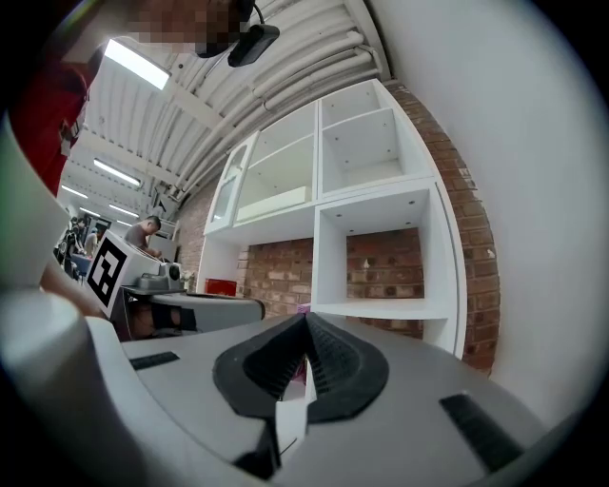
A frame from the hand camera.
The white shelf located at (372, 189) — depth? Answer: 11.9 inches
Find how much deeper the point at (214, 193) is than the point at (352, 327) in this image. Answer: 65.2 inches
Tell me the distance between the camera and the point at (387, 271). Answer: 20.1 inches
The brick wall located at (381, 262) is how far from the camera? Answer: 20.9 inches
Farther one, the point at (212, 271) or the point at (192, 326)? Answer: The point at (212, 271)
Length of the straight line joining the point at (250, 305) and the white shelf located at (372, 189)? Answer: 12.9 inches
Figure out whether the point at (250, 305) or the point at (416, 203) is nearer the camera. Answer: The point at (250, 305)
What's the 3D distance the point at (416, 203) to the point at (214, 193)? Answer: 85.9 inches
